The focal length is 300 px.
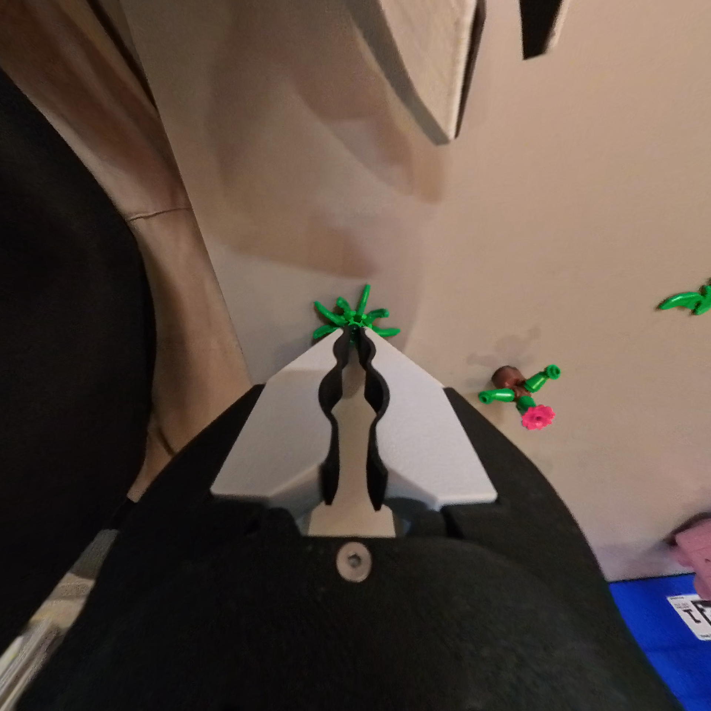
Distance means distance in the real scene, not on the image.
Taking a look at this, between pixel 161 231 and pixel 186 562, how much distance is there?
17.3 centimetres

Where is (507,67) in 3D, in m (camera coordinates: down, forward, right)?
(-0.107, 0.111, 0.057)

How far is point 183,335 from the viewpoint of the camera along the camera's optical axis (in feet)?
0.58

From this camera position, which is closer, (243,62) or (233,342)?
(243,62)

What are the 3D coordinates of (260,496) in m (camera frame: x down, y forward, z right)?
(0.030, 0.064, -0.020)

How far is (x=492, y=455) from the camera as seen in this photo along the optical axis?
73mm

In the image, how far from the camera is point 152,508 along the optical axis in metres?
0.06

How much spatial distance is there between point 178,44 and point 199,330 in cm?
12.3

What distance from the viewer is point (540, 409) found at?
0.14m

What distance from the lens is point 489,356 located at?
171 millimetres

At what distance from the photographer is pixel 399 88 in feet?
0.21

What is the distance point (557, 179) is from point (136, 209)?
20.9 centimetres

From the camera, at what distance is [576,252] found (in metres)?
0.14

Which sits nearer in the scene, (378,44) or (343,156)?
(378,44)

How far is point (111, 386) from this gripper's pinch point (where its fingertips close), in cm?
13.2

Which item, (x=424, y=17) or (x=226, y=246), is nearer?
(x=424, y=17)

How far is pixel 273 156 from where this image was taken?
0.411 feet

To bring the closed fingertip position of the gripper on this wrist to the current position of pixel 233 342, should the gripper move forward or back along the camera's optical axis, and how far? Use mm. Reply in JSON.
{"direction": "forward", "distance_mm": 29}

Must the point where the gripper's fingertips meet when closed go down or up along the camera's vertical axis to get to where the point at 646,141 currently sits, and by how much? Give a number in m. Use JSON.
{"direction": "up", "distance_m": 0.073}

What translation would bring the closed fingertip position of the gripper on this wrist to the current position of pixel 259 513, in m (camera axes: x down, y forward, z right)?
(0.047, -0.091, -0.020)

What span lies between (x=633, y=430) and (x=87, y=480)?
32.2 centimetres

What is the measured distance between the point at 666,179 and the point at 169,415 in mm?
297

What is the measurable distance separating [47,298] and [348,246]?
134 mm

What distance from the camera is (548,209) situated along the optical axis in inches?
5.28

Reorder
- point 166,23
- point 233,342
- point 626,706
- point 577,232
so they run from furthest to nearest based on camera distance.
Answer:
point 233,342
point 577,232
point 166,23
point 626,706

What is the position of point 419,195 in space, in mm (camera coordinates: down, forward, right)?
(-71, 132, 28)

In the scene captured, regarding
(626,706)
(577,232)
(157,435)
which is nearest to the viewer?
(626,706)
